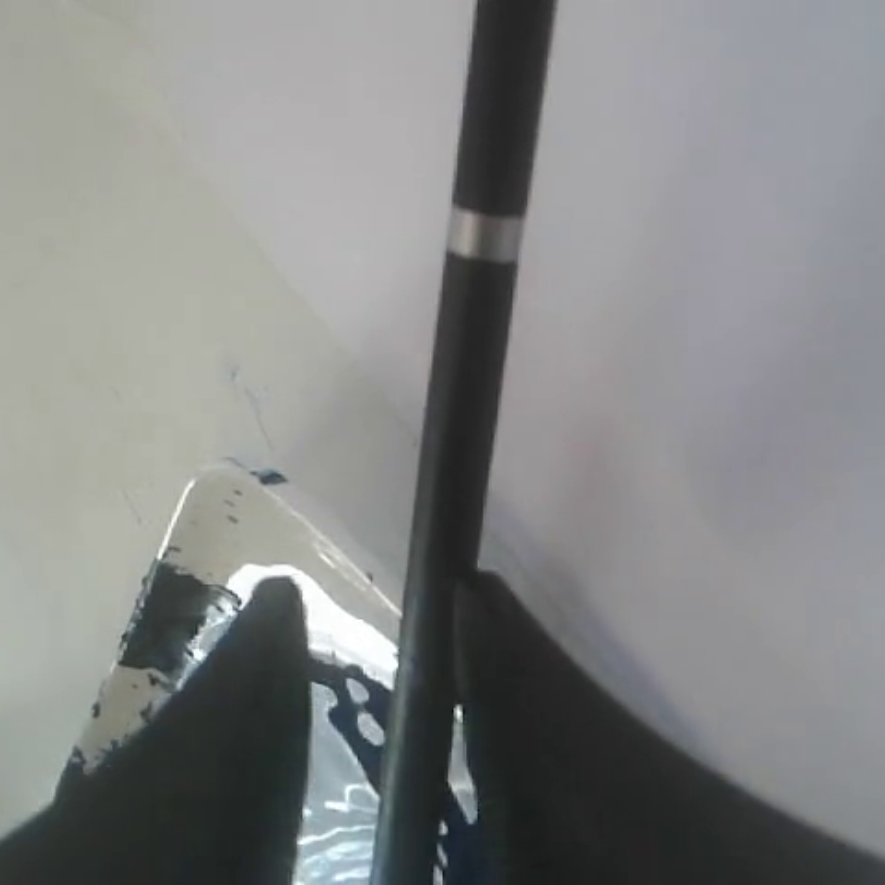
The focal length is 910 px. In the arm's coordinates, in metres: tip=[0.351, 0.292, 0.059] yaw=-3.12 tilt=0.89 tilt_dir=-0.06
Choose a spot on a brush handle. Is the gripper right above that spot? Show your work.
Brush handle: pixel (513, 28)
Where the gripper would land: (432, 632)
Gap right in the image: about 0.003 m
Gap up in the image: about 0.079 m
Image right, in the arm's axes = (cos(yaw), sin(yaw)) = (cos(-3.12), sin(-3.12)) = (-1.000, -0.022)
Image up, in the arm's axes = (-sin(yaw), cos(yaw)) = (0.022, -1.000)
Move = gap right * image right + gap up * image up = 0.003 * (-1.000, -0.022) + 0.079 * (0.022, -1.000) = (-0.001, -0.079) m
Target = tip + move = (0.351, 0.292) + (-0.001, -0.079) = (0.350, 0.213) m
Distance to move = sqrt((-0.001)^2 + (-0.079)^2) = 0.079 m
Lined up (within 0.02 m)? 0.079 >= 0.02, so no
